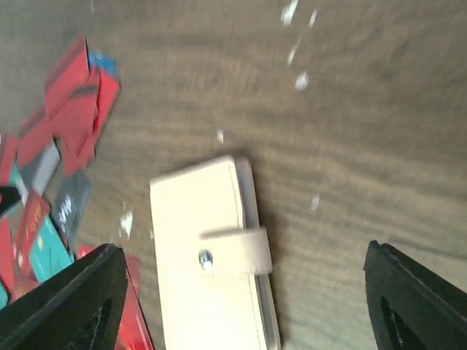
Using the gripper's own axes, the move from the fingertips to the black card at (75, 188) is 15.8cm to the left, 10.6cm down and 19.8cm forward.
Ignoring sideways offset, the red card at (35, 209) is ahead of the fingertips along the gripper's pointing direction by 22.1cm.
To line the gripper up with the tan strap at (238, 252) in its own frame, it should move 0.3cm to the left and 5.7cm down.
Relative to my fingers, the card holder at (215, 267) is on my left.
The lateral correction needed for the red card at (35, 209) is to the left.
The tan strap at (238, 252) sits 8.6cm from the gripper's fingertips.
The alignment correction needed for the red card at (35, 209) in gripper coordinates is 21.9cm to the left and 14.8cm down.
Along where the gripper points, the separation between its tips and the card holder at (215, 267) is 6.6cm.
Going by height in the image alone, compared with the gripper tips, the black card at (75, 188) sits higher.
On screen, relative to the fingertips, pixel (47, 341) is lower.
